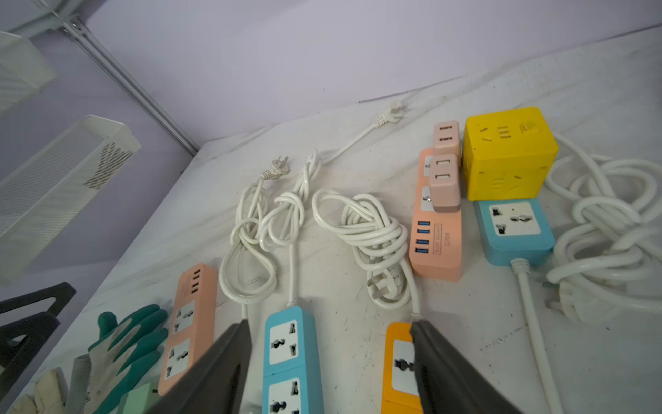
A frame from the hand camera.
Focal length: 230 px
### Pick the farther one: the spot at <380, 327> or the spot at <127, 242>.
The spot at <127, 242>.

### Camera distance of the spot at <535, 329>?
193 millimetres.

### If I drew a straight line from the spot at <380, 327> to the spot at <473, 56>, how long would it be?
435 millimetres.

